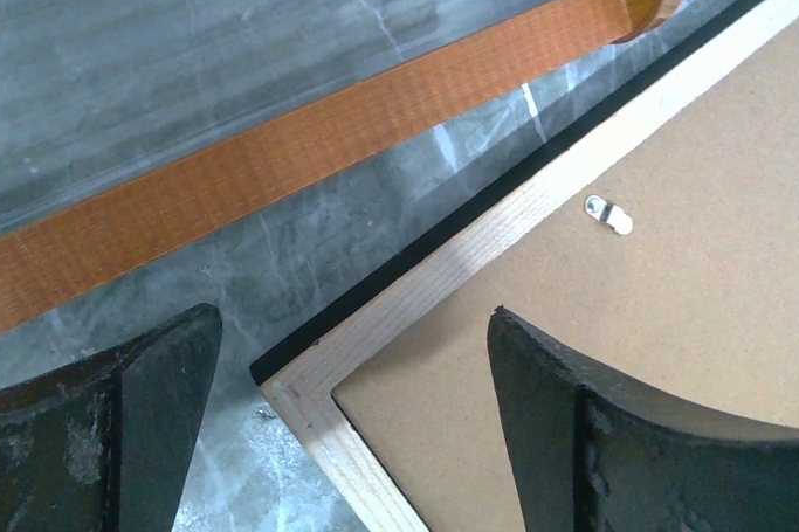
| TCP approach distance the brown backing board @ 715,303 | 43 millimetres. |
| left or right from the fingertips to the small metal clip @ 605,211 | Right. |
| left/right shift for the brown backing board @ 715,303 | 157 millimetres right. |
